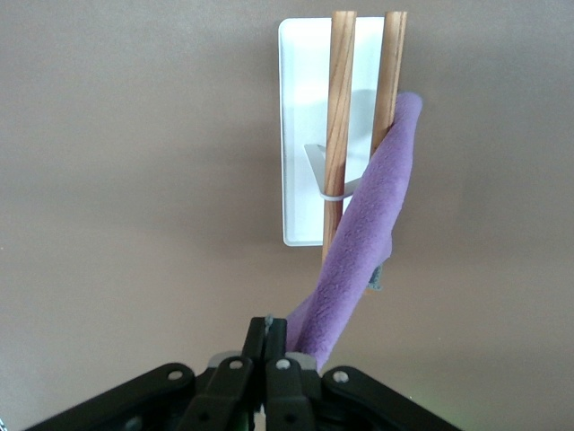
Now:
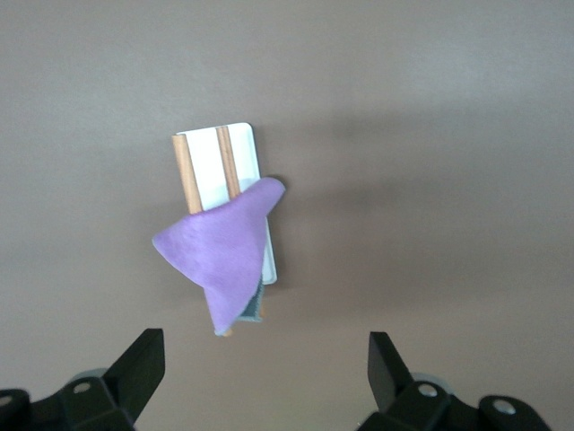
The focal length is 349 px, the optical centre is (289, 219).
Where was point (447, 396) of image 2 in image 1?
on the gripper
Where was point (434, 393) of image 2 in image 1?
on the gripper
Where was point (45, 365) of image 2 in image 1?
[64, 306]
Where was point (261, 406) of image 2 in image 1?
hidden
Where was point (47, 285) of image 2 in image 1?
[70, 211]
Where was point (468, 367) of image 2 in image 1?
[545, 358]
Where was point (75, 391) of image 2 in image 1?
on the gripper
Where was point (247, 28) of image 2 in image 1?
out of view
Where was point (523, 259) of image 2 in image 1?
out of view
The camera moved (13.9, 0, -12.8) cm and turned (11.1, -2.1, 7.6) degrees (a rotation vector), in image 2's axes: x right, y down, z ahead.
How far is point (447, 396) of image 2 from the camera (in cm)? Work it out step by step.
In image 1: it moves with the camera, so can't triangulate
Depth by eye ≈ 10.3 cm
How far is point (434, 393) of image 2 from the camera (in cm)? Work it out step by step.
In image 1: it moves with the camera, so can't triangulate
Depth by eye ≈ 10.3 cm
